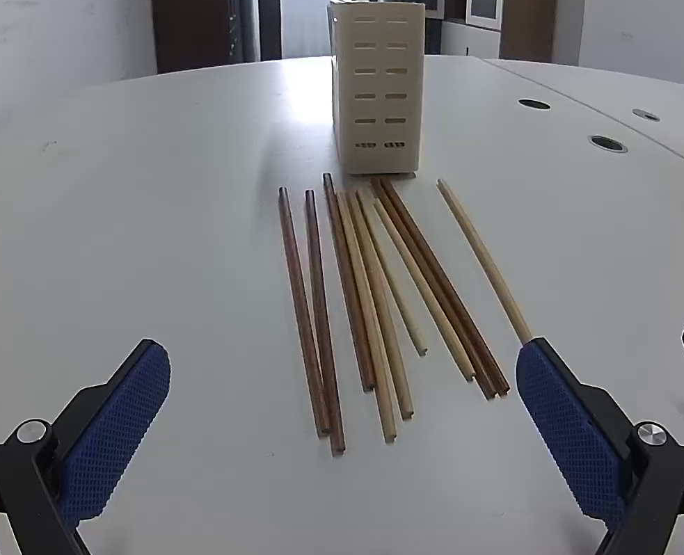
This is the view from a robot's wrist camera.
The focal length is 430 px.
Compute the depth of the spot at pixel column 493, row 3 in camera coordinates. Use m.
1.899 metres
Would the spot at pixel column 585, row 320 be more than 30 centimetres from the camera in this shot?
no
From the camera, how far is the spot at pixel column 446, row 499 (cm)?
14.3 centimetres
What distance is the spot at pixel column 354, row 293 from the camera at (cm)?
24.1 centimetres
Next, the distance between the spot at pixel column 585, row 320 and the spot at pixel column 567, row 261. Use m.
0.060 metres
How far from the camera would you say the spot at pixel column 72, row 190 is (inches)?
13.9 inches
